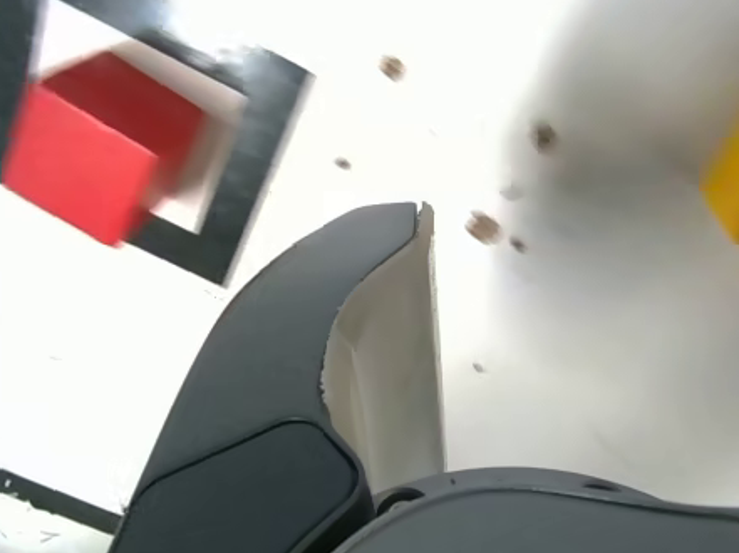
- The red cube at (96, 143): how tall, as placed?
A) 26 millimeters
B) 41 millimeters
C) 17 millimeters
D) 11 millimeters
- B) 41 millimeters
